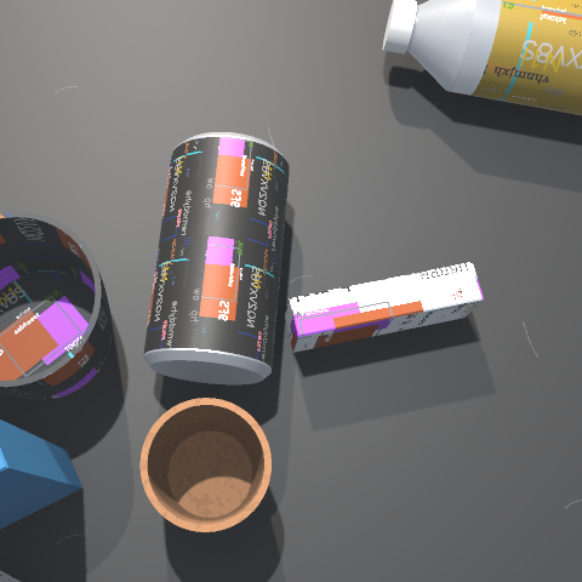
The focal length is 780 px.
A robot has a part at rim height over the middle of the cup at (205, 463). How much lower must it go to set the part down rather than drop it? 6.6 centimetres
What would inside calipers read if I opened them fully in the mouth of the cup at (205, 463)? 5.2 centimetres
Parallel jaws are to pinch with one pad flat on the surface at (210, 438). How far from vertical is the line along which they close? 1°
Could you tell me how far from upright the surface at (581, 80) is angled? 31°
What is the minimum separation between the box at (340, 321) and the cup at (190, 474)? 5.2 centimetres
